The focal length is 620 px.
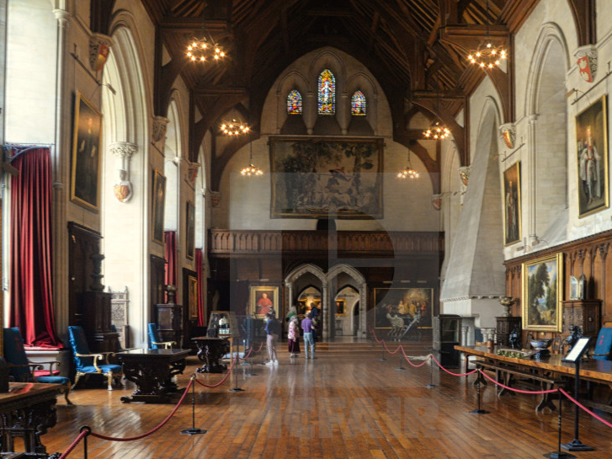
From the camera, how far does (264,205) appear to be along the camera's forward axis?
2131 cm

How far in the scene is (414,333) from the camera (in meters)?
20.4

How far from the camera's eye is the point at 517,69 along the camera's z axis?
1327cm

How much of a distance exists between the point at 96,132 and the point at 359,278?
1201 cm

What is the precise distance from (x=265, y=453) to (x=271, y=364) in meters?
7.87

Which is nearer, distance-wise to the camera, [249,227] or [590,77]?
[590,77]

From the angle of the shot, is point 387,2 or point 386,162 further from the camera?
point 386,162

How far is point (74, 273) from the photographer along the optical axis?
9.21m

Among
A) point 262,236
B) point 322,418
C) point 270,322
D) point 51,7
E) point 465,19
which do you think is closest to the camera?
point 322,418

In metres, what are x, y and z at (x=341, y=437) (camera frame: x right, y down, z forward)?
(0.31, 1.82, 5.32)

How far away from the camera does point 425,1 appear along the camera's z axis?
50.7 feet

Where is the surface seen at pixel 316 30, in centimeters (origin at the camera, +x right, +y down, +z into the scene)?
(37, -689, 2199)

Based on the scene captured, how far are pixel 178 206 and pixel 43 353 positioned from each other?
8582 millimetres

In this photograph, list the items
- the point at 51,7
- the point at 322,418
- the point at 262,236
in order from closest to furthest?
the point at 322,418, the point at 51,7, the point at 262,236

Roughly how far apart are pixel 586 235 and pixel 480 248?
470cm

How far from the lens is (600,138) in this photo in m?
9.40

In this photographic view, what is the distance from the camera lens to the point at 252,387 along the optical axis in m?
8.96

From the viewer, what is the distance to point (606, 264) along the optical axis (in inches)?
353

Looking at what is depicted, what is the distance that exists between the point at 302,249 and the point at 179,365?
1162cm

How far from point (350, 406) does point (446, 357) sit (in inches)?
214

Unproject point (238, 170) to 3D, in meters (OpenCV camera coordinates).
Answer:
(-2.32, -2.02, 21.76)

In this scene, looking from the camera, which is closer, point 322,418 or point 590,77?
point 322,418

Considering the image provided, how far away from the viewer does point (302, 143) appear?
71.1 feet
